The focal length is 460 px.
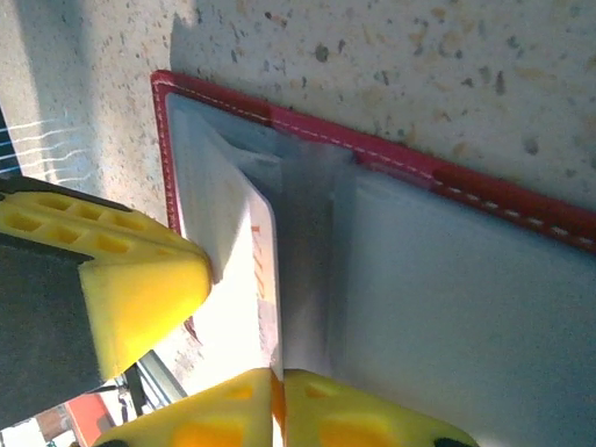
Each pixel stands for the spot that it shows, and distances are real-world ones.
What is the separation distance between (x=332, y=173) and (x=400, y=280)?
24 mm

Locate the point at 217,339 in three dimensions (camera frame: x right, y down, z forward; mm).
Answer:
(-30, 44, 171)

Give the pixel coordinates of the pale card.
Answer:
[249,289]

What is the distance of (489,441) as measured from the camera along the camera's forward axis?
0.270 feet

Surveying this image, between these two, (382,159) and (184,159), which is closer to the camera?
(382,159)

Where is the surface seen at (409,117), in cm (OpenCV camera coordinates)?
(1.8, -1.7, 7.5)

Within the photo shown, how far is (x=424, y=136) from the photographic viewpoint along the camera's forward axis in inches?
2.92

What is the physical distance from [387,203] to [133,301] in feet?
0.243

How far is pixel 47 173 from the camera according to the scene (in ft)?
1.318

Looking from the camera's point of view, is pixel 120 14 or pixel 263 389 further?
pixel 120 14

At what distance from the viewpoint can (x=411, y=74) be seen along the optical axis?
72 mm

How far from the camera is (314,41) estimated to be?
8.6cm

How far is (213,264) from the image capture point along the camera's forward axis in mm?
143

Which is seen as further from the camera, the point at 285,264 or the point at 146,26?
the point at 146,26

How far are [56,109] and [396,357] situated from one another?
276 mm

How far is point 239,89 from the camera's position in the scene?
0.365 feet

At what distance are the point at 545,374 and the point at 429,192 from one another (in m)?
0.032

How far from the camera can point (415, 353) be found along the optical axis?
0.088m
